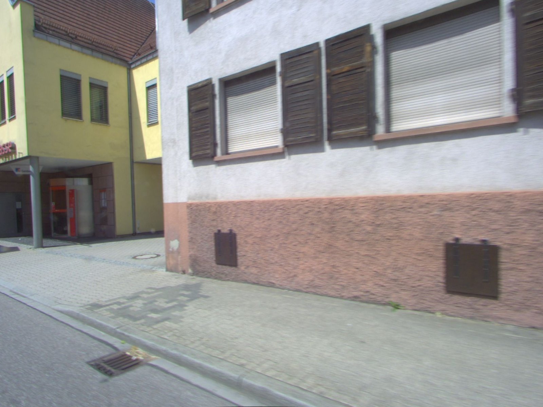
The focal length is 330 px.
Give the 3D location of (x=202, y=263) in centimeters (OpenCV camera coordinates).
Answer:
(-133, 111, 633)

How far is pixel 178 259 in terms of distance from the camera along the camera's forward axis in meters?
6.82

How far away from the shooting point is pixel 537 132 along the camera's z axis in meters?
3.65

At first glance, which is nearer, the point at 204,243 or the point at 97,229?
the point at 204,243

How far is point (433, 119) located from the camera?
4328mm

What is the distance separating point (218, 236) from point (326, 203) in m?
2.20

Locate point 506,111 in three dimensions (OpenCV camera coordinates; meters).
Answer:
(2.61, -0.98, 3.85)

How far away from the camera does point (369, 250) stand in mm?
4562

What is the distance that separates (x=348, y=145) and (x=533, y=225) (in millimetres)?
2251

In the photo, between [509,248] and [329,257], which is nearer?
[509,248]

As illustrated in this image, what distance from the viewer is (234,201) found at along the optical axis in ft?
19.2

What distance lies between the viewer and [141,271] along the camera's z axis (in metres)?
7.20

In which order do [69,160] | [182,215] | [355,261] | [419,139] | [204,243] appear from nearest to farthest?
[419,139] < [355,261] < [204,243] < [182,215] < [69,160]

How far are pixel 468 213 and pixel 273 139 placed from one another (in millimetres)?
3011

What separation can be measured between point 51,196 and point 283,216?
16179 mm

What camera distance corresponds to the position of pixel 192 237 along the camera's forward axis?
648cm

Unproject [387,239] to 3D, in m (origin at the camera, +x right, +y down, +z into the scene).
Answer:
(1.50, 0.45, 4.41)

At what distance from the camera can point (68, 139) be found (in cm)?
1201

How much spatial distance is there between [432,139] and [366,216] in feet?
3.96

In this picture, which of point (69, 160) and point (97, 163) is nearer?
point (69, 160)

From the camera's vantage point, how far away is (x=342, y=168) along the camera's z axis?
4821mm

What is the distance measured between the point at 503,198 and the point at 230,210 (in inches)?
153

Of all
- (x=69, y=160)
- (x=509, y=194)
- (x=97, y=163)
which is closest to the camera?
(x=509, y=194)
